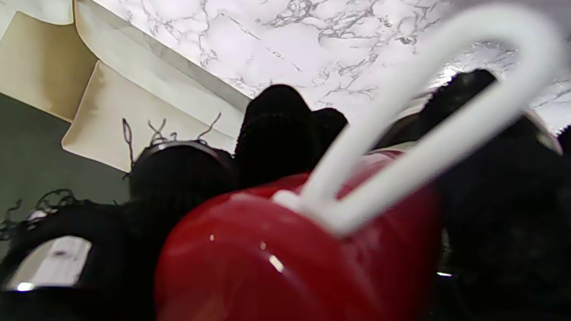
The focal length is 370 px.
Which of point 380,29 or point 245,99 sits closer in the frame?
point 380,29

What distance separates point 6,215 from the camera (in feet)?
1.56

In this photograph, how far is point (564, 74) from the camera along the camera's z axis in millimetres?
326

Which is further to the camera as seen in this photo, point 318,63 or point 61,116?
point 61,116

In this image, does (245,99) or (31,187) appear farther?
(245,99)

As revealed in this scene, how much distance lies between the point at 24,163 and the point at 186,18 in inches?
12.44

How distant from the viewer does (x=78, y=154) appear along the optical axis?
0.54m

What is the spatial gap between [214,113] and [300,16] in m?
0.40

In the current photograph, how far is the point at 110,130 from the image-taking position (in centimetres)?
57.5

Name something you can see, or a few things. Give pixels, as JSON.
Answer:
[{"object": "red-handled brush", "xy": [291, 276]}]

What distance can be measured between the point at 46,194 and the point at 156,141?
0.19 metres

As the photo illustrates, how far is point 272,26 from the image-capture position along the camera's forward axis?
36.7 cm

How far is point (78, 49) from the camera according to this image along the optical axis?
20.68 inches

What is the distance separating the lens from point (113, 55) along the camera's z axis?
0.56 m

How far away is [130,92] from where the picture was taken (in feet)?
1.95

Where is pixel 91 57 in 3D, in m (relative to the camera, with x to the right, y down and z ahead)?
(-0.299, -0.160, 0.542)

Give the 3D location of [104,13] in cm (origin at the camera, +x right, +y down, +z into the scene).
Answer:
(-27.3, -22.2, 52.8)

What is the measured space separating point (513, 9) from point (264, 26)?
206mm
